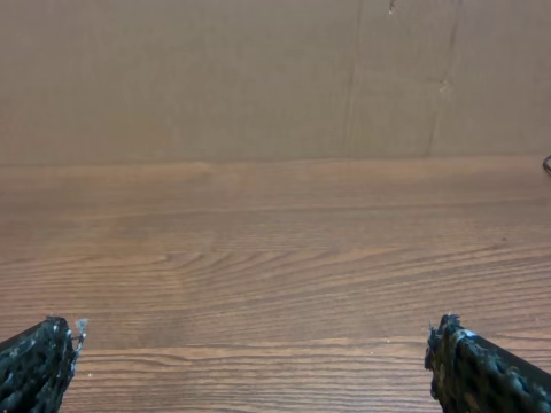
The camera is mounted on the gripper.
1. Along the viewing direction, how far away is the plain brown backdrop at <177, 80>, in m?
0.560 m
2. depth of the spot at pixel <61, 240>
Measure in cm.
41.8 cm
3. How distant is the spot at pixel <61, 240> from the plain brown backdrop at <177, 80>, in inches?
11.3 in
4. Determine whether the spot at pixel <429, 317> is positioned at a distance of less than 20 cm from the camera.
no
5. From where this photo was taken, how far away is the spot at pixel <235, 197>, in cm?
51.0 cm
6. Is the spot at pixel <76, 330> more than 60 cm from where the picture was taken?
no
